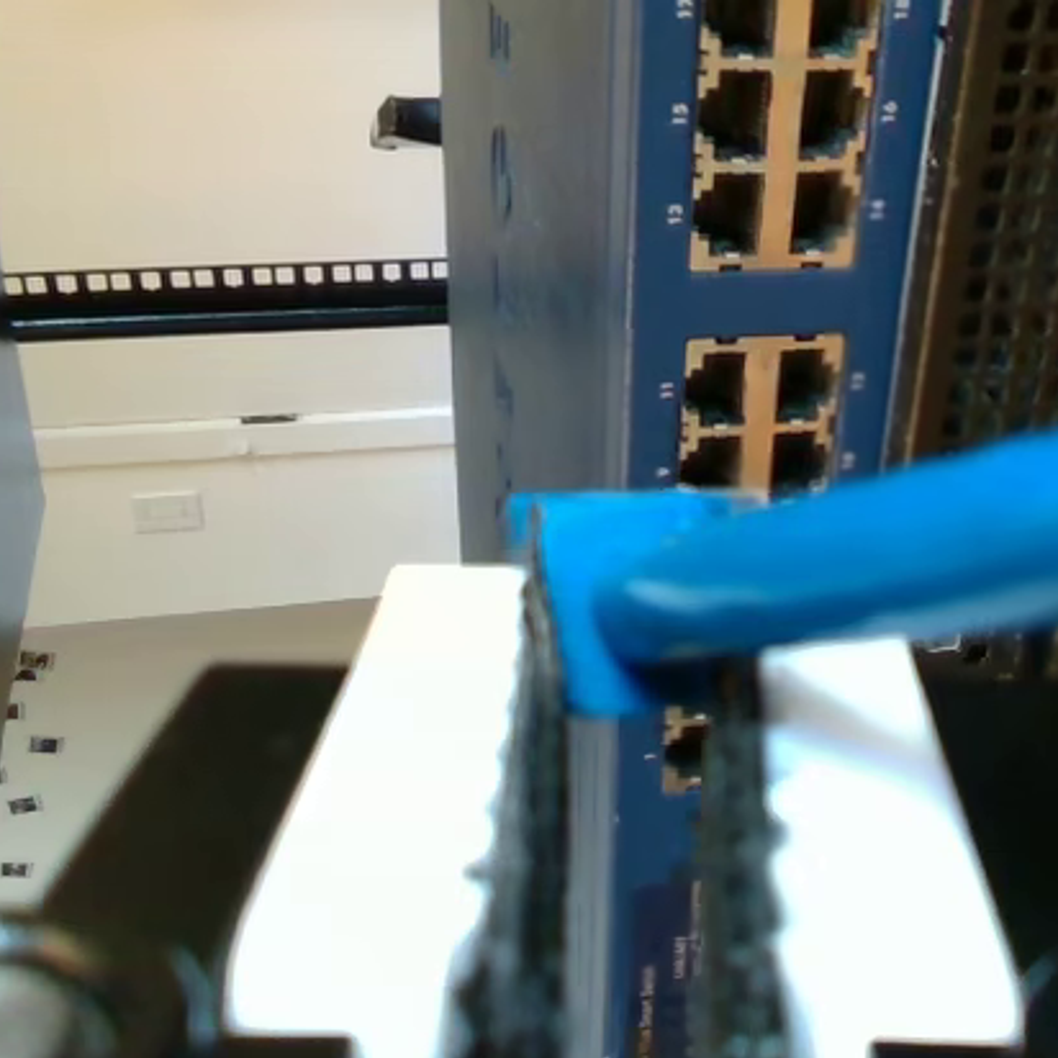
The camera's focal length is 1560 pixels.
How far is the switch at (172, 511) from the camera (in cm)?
302.5
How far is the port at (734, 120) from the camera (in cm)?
21.5
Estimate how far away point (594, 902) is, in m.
0.309
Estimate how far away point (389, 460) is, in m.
3.237
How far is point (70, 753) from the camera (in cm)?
335.1
